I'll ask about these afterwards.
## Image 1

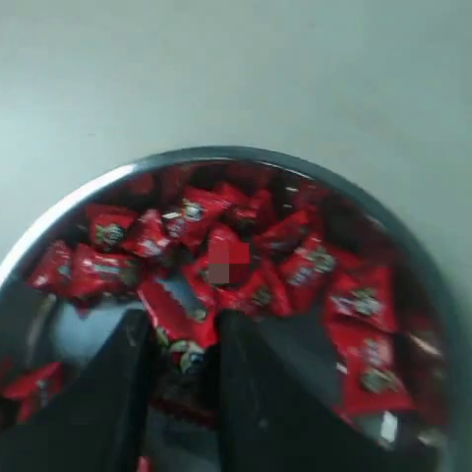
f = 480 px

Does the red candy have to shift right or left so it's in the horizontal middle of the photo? left
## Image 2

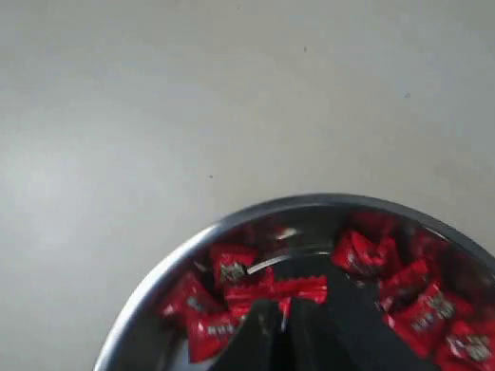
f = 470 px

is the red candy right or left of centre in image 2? right
